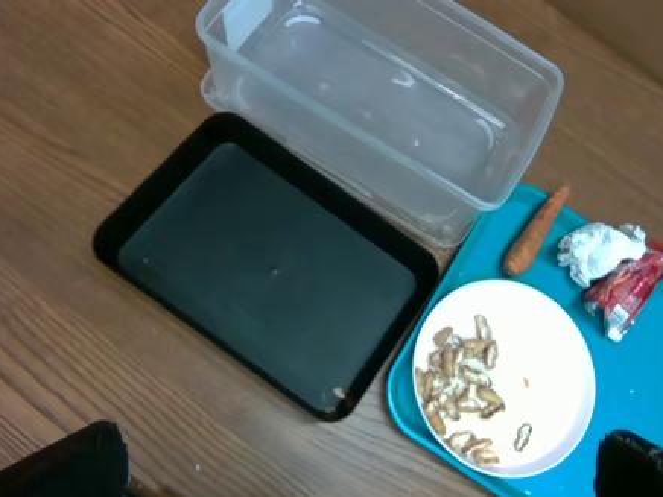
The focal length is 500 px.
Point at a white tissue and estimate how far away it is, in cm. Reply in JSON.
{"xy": [596, 245], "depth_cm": 51.2}
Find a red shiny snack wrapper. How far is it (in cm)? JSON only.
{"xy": [621, 294], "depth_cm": 51.5}
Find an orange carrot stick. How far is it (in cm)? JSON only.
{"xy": [522, 256], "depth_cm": 50.5}
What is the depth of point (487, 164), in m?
0.553
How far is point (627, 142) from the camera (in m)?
0.611
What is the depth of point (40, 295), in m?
0.429
